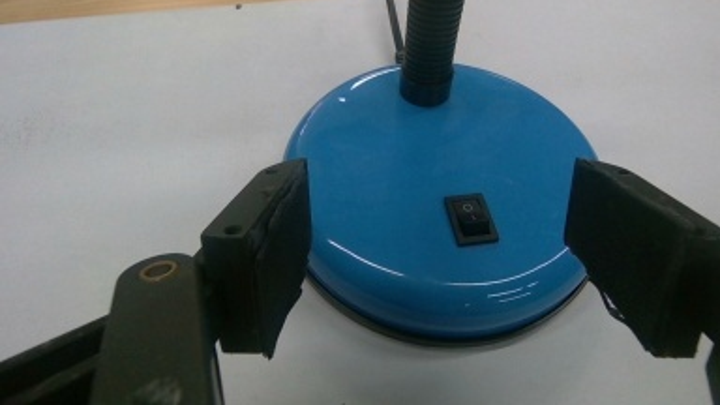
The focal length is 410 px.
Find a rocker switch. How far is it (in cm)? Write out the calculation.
Location: (471, 218)
Edge pixels: (453, 225), (489, 213)
Apparent size = sqrt((489 - 453)^2 + (225 - 213)^2) = 38 px
Actual size ≈ 1.4 cm
Distance = focal length * actual size / apparent size = 410 * 1.4 / 38 = 15.1 cm
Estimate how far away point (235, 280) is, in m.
0.07
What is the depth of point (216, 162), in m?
0.19
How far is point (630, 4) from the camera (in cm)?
31.2
